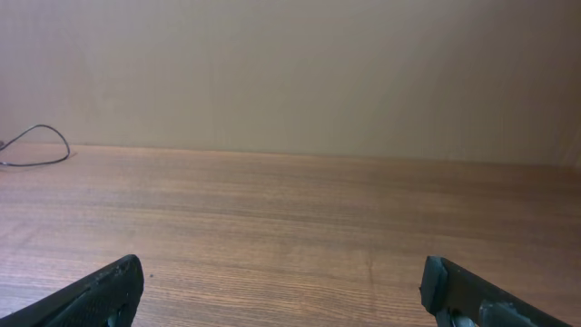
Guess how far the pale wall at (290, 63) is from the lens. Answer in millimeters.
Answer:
Approx. 561 millimeters
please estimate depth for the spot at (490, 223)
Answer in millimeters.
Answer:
Approx. 419 millimeters
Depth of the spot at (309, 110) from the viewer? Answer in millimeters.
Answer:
Approx. 597 millimeters
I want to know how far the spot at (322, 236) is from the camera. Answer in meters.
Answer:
Approx. 0.392 meters
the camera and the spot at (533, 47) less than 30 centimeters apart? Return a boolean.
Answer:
False
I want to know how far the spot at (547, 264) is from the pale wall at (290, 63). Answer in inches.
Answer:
Approx. 19.1 inches
